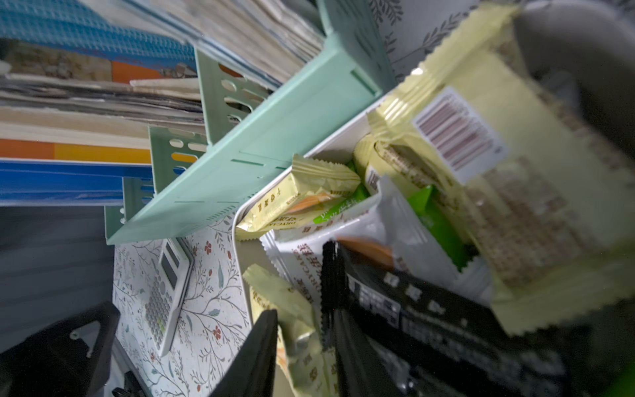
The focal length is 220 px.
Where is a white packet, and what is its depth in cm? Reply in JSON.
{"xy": [382, 221], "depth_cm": 8.7}
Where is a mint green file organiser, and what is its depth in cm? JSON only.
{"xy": [347, 77], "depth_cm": 8.6}
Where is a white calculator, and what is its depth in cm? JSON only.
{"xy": [168, 287], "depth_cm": 32.3}
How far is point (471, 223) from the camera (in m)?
0.07
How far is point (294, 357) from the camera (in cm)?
9.3
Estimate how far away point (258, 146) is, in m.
0.12
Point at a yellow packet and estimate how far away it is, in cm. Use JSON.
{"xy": [318, 182], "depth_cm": 11.7}
